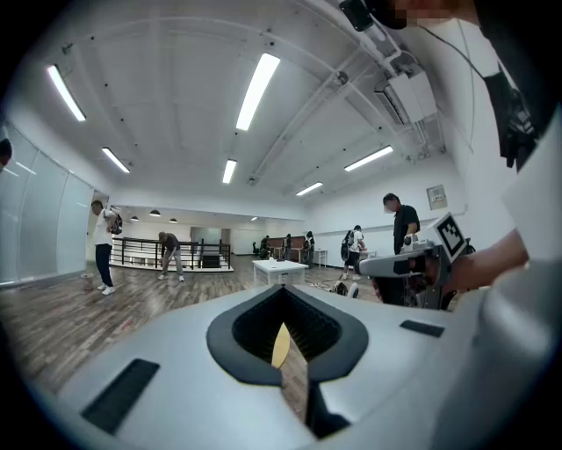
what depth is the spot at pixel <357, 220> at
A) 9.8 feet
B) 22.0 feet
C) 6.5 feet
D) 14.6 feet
D) 14.6 feet
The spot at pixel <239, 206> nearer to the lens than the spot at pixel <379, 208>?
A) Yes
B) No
B) No
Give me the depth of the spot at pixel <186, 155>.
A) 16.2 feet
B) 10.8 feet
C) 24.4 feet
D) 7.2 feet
B) 10.8 feet
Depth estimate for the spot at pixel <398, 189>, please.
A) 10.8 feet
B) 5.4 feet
A) 10.8 feet
